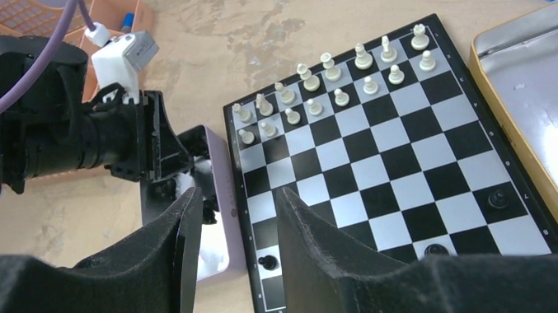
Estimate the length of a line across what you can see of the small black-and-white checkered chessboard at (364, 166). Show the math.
Actual span ≈ 27.6 cm
Edges: (238, 197), (501, 133)
Span in the image = sqrt((501 - 238)^2 + (197 - 133)^2) = 271 px
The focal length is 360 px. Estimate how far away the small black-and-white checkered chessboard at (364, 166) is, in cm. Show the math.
Depth = focal length * actual span / span in the image = 360 * 27.6 / 271 = 36.7 cm
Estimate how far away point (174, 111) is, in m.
0.57
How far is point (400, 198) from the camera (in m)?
0.35
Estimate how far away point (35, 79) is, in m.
0.26
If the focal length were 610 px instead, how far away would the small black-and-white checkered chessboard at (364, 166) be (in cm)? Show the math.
Depth = focal length * actual span / span in the image = 610 * 27.6 / 271 = 62.1 cm
